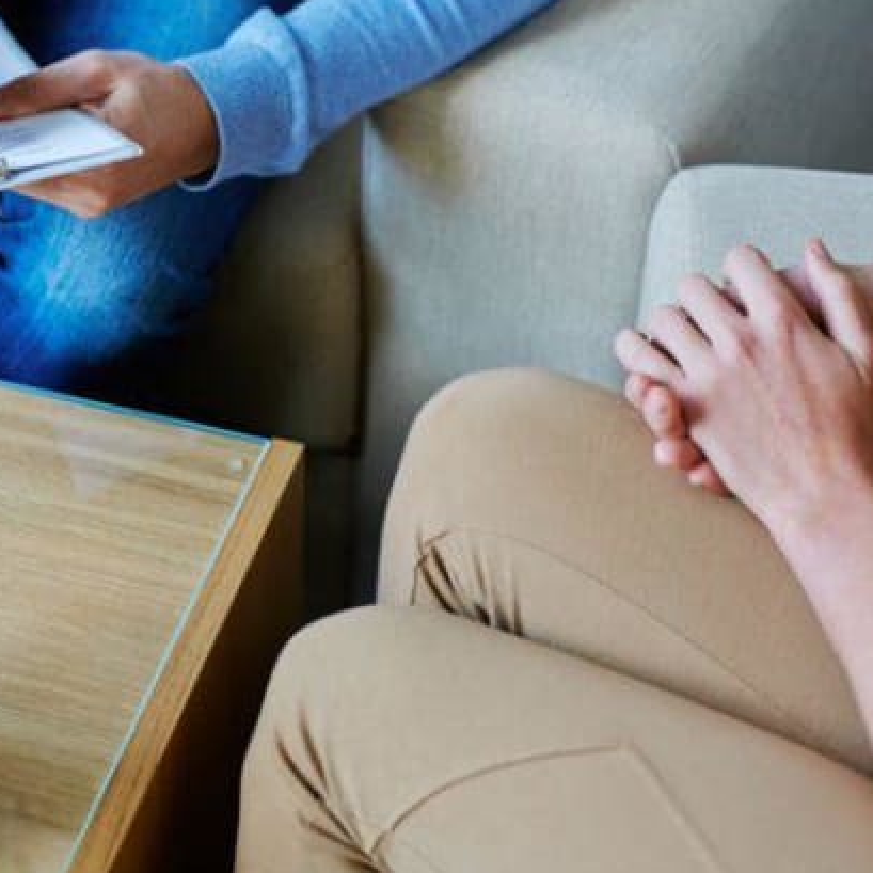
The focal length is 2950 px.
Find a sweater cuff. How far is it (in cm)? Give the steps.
Pixel: (244, 105)
Opposite edges: (242, 26), (244, 176)
Apparent span = √((244 − 242)² + (176 − 26)²) = 150 px
True span ≈ 7.6 cm
Depth = focal length × true span ÷ apparent span = 2950 × 7.6 ÷ 150 = 149.5 cm
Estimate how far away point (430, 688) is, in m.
1.226
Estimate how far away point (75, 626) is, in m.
1.316
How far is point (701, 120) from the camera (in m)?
1.525
